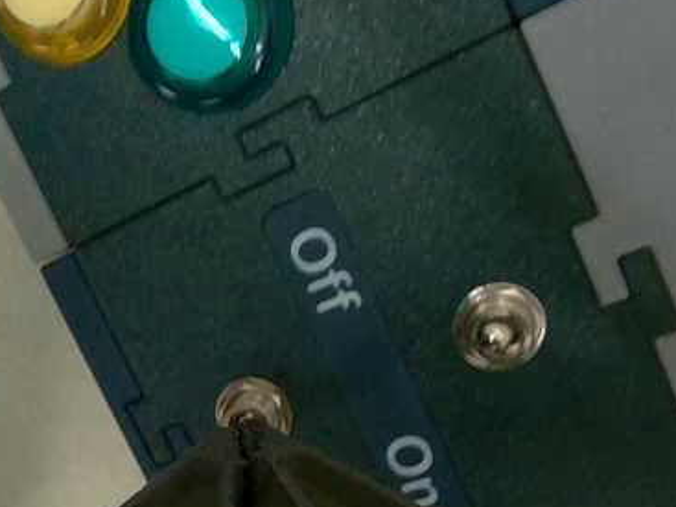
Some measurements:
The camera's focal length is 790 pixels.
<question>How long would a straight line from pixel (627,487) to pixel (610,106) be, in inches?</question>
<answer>3</answer>
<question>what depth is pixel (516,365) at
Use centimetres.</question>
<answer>16</answer>
